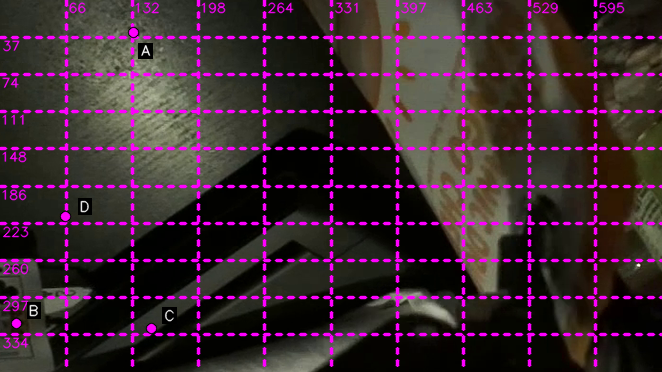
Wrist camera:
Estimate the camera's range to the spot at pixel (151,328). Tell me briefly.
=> Looks like 39.3 centimetres.
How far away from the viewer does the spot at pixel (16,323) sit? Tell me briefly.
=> That's 37.2 centimetres.
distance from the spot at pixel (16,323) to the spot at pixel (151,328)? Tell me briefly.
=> roughly 6.3 centimetres
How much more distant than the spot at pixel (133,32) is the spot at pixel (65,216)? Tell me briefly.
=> About 6.9 centimetres further away.
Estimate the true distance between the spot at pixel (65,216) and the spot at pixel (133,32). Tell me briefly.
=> Best guess: 11.5 centimetres.
